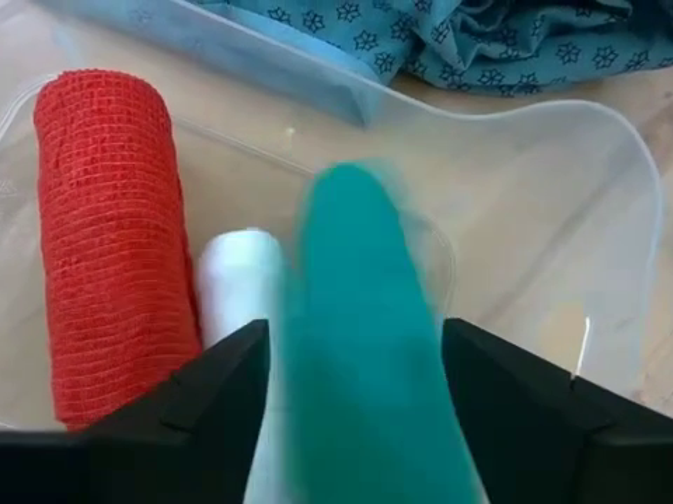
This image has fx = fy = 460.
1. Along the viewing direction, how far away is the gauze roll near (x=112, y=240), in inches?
~4.4 in.
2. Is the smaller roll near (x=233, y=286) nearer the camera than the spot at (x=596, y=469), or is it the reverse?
The spot at (x=596, y=469).
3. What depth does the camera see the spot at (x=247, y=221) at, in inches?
~6.5 in.
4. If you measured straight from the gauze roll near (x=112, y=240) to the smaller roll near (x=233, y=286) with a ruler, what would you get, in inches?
~1.3 in.
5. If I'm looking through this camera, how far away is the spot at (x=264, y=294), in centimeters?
~13.0 cm.
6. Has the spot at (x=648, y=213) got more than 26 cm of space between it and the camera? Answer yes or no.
No.
